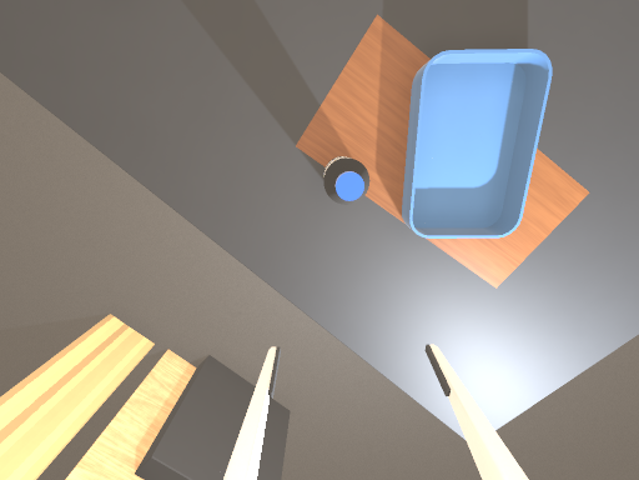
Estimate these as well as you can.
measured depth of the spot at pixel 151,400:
53.7 inches
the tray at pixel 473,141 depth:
16.7 inches
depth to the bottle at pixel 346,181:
11.6 inches
